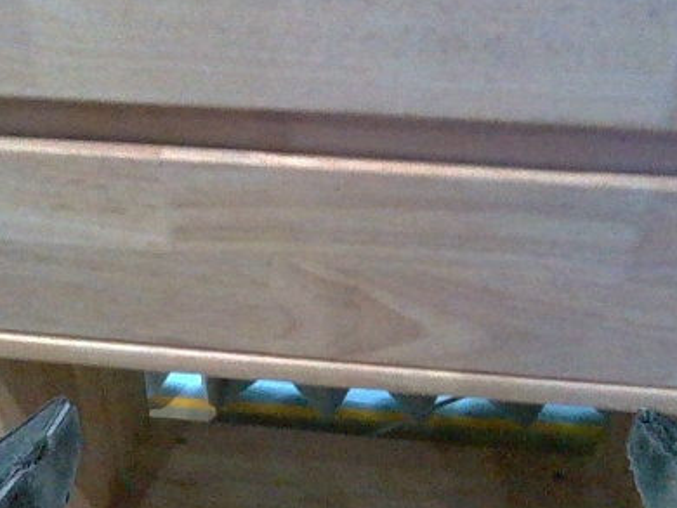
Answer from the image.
I need the approach-axis distance from the fingertips to the plain flat drawer fronts at [394, 274].
(A) 8 centimetres
(B) 18 centimetres
(C) 27 centimetres
(D) 12 centimetres
=> C
Which way is the plain flat drawer fronts at [394, 274], left or right of the gripper jaws?
(A) left
(B) right
=> B
